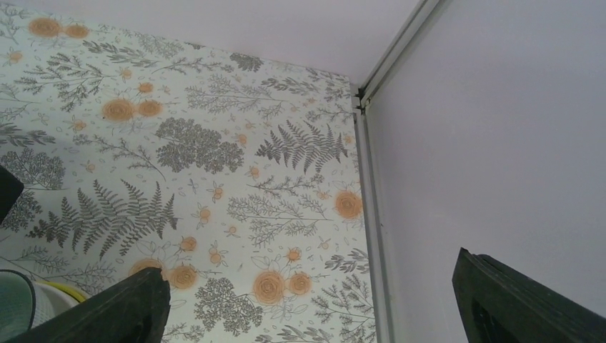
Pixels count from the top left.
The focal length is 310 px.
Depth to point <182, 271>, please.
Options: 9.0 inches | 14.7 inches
14.7 inches
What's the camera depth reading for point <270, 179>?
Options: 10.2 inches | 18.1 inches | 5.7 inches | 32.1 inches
18.1 inches
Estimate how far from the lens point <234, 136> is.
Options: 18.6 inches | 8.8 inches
18.6 inches
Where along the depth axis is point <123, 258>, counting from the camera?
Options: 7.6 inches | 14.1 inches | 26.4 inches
14.1 inches
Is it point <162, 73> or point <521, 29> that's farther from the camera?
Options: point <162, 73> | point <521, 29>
point <162, 73>
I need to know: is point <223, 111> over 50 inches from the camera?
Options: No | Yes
No
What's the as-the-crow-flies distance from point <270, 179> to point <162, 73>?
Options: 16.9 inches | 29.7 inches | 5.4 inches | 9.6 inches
9.6 inches
